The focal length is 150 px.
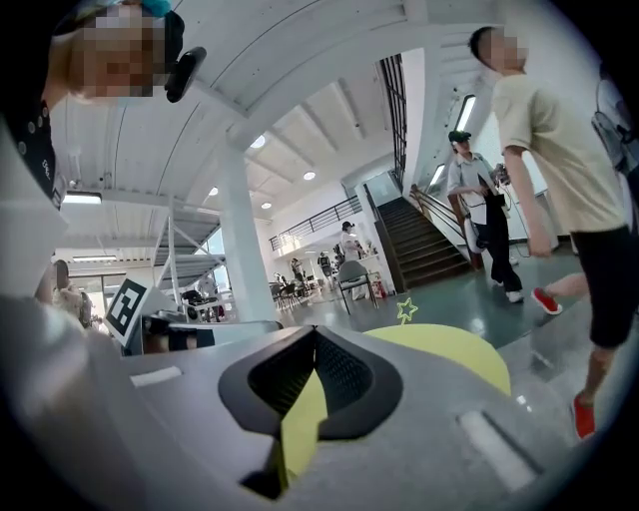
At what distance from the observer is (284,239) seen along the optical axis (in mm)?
7488

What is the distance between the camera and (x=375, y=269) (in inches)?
99.28

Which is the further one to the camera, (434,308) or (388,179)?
(388,179)

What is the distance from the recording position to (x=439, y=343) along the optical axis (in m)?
0.355

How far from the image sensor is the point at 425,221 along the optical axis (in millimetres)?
3408

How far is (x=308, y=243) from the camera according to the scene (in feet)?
22.867

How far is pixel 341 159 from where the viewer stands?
6544 millimetres

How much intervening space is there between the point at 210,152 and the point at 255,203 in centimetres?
665.6

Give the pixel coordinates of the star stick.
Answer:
[405,310]

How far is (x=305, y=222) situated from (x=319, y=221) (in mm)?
720

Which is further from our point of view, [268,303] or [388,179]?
[388,179]

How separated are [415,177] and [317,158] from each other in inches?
196.50

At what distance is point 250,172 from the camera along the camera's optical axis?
589.5cm

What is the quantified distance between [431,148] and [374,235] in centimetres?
241.9

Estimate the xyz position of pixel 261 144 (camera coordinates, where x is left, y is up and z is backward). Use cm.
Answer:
(200.8, 381.8, -448.1)

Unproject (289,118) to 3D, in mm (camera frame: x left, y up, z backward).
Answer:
(1017, 4703, -4221)

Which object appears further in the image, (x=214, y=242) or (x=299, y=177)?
(x=299, y=177)

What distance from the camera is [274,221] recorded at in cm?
832.7
